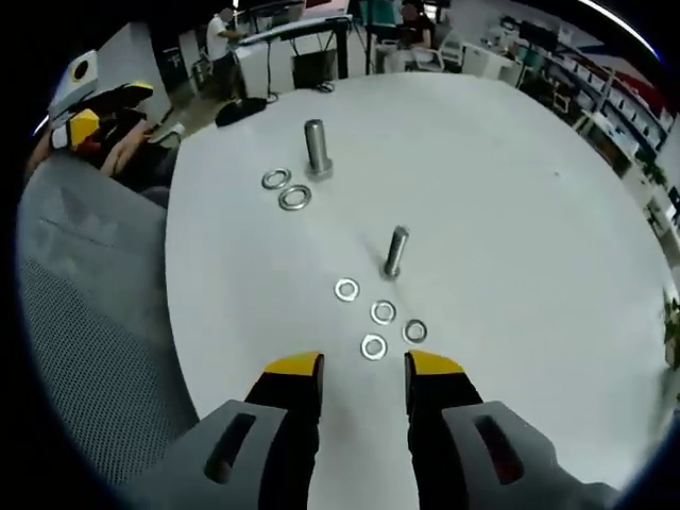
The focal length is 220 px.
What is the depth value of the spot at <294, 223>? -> 21.0 cm
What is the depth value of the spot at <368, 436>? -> 12.0 cm
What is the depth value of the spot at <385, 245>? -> 19.6 cm
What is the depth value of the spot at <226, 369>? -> 14.2 cm
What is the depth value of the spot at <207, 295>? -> 17.3 cm
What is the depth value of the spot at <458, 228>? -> 20.5 cm
